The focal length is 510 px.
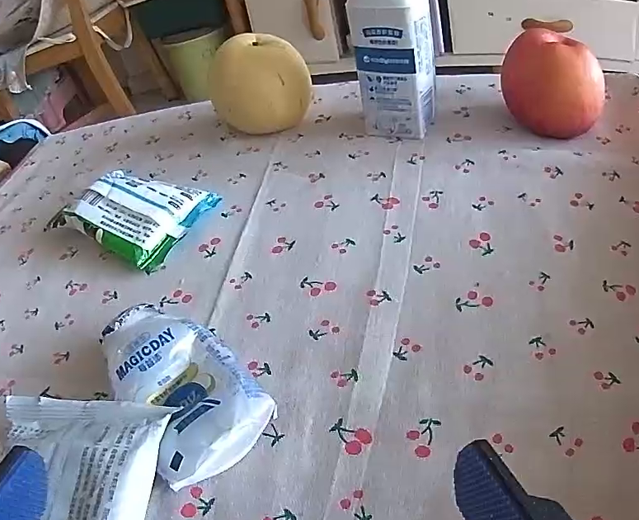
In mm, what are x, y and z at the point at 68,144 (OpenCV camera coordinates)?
(-257, -126, 477)

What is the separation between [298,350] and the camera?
0.228 m

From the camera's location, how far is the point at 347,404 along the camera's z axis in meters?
0.202

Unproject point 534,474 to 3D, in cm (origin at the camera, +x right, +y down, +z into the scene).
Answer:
(8.2, 7.6, 16.5)

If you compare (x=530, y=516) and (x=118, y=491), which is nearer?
(x=530, y=516)

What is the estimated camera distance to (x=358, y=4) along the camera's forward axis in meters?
0.296

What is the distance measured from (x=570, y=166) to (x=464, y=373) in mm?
174

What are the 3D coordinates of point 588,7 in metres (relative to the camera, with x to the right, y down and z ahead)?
(0.737, -0.686, 1.106)

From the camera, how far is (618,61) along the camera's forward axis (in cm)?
118.3

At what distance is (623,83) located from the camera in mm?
363

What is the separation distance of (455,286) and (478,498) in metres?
0.151

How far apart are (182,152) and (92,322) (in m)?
0.180

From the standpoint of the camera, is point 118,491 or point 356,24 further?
point 356,24

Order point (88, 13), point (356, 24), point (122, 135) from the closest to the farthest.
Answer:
1. point (356, 24)
2. point (122, 135)
3. point (88, 13)

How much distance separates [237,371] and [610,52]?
144.3 cm

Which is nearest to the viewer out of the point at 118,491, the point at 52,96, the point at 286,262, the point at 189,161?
the point at 118,491

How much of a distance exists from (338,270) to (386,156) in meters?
0.109

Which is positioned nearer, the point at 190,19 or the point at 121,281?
the point at 121,281

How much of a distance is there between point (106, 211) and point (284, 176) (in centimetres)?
12.0

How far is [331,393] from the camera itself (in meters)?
0.208

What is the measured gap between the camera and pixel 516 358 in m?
0.204

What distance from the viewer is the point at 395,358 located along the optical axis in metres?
0.216

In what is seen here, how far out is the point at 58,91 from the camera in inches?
65.71
